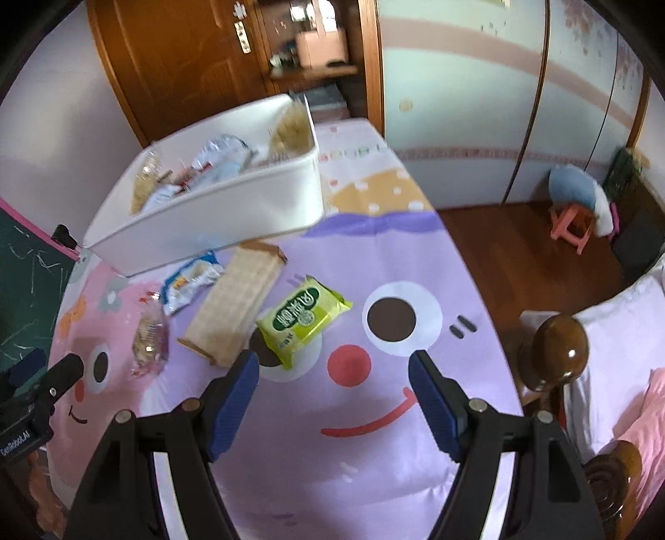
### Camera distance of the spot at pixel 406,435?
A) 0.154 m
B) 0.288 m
A

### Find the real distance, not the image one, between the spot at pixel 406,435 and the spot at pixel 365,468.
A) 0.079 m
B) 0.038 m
B

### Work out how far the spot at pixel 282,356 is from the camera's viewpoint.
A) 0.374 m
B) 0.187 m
B

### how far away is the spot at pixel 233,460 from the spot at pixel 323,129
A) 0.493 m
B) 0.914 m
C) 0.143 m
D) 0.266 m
A

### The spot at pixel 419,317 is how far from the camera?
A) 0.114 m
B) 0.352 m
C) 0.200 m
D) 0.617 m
C

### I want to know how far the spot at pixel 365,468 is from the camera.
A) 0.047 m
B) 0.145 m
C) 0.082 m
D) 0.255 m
B

